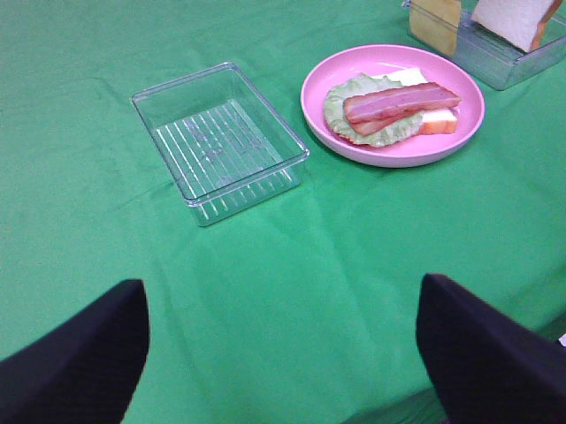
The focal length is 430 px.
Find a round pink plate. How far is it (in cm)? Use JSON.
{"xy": [374, 59], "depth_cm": 58.4}
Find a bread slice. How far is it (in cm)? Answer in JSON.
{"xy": [519, 21], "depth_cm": 59.9}
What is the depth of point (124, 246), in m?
0.427
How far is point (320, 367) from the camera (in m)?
0.346
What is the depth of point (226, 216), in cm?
44.4
